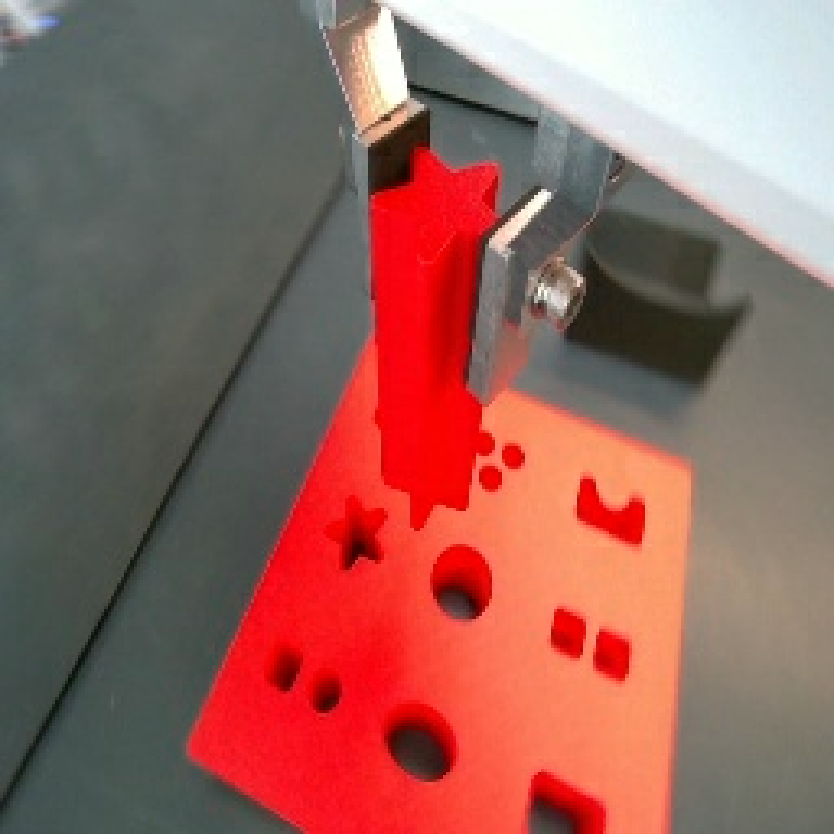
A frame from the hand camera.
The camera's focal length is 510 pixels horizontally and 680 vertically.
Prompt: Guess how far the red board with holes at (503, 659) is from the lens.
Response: 276 millimeters

